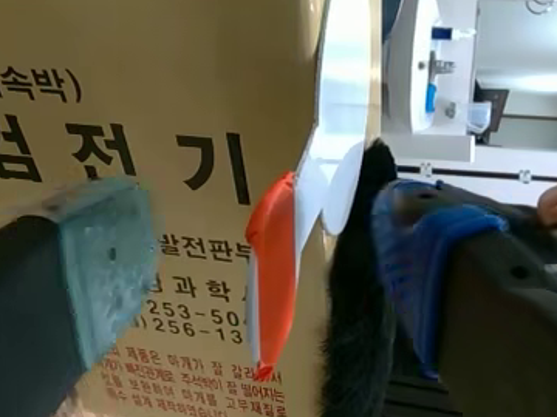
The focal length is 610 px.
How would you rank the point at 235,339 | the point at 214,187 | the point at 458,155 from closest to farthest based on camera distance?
the point at 214,187 < the point at 235,339 < the point at 458,155

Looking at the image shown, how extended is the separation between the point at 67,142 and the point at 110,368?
0.317 feet

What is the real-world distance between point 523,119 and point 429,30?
1039mm

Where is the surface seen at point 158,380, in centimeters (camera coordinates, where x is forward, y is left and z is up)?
(21.1, 4.0, -5.8)

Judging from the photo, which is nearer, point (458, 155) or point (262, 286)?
point (262, 286)

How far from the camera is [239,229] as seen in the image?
15.5cm

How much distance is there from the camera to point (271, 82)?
12.5cm

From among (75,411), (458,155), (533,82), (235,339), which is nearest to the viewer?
(235,339)

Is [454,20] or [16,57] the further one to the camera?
[454,20]

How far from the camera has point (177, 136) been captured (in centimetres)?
14.1

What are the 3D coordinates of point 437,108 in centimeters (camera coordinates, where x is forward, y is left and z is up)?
(260.9, -69.7, 44.0)

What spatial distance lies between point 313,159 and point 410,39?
229.3 centimetres

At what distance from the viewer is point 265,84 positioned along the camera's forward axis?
12.6 cm

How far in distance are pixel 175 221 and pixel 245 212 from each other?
0.067 feet

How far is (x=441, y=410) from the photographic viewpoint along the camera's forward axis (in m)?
0.812

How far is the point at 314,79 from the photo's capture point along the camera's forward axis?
12.3 cm

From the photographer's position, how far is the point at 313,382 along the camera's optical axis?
18.6 centimetres

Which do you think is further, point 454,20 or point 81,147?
point 454,20

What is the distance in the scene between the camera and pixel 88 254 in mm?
115

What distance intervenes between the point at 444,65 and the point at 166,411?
8.243ft

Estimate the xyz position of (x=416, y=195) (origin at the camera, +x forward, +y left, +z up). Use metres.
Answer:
(0.127, -0.029, 0.003)

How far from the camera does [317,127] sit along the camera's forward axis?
12.6 centimetres
